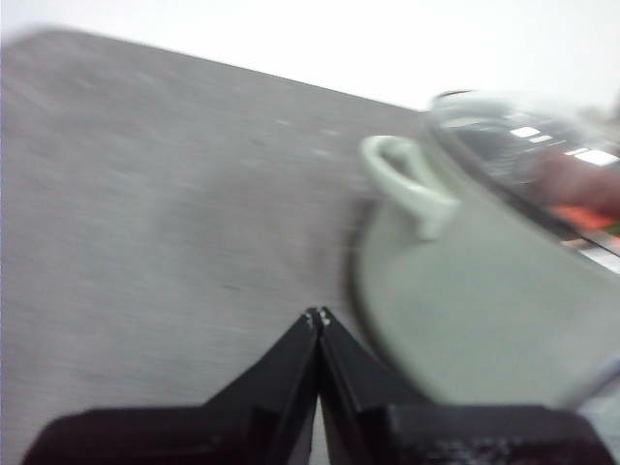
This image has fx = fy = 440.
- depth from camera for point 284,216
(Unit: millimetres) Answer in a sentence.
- The camera is separated from point 284,216 by 391 mm.
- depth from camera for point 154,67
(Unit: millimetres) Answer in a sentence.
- The camera is separated from point 154,67 by 619 mm.
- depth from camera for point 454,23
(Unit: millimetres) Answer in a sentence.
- The camera is separated from point 454,23 by 726 mm.
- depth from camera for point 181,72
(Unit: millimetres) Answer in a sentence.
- The camera is separated from point 181,72 by 632 mm.
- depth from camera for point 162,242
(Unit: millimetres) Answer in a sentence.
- The camera is separated from point 162,242 by 321 mm.
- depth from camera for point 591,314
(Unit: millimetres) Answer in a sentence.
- The camera is separated from point 591,314 by 185 mm.
